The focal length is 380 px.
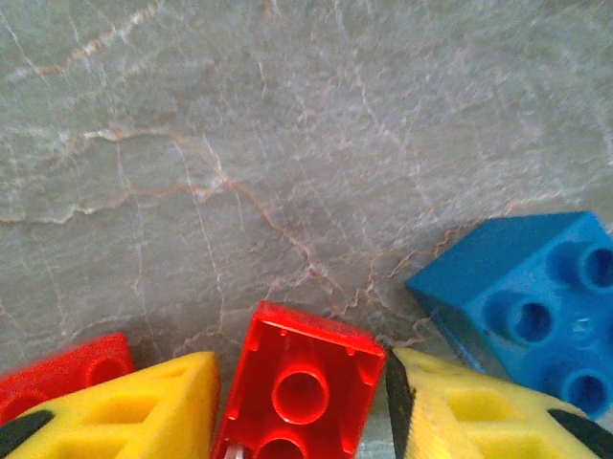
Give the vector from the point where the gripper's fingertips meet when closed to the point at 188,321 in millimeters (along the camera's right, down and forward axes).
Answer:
(-34, -9, 14)

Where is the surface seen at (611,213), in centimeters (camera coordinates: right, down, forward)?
(9.1, -0.5, 11.0)

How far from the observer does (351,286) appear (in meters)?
0.108

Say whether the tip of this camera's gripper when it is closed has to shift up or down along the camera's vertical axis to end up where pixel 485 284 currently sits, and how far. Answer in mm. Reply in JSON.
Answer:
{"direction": "up", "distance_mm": 24}

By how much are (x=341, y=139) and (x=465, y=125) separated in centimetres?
3.7

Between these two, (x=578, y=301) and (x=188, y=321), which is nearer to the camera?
(x=578, y=301)

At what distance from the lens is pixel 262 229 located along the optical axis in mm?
108

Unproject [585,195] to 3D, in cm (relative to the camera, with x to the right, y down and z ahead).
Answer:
(8.3, -1.0, 11.0)

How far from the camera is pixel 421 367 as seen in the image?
0.263 feet

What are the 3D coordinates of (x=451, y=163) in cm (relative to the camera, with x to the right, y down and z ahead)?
(4.4, -1.9, 10.9)

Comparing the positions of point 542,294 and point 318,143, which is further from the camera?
point 318,143

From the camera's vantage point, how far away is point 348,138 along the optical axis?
109mm

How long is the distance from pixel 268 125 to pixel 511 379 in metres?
0.085

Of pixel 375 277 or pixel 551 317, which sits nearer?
pixel 551 317

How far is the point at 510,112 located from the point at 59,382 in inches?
5.51

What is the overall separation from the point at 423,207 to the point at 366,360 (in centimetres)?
4.8

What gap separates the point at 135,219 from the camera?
0.107 m

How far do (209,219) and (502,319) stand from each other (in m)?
0.077

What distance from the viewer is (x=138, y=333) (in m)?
0.107

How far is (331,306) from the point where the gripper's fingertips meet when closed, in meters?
0.021

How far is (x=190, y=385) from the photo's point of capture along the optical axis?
2.87 inches

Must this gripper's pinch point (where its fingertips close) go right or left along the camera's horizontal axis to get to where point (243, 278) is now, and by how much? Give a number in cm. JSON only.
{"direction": "left", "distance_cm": 1.8}

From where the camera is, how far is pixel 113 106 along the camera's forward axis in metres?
0.107

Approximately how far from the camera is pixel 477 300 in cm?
7.1

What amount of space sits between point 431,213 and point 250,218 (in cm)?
5.2
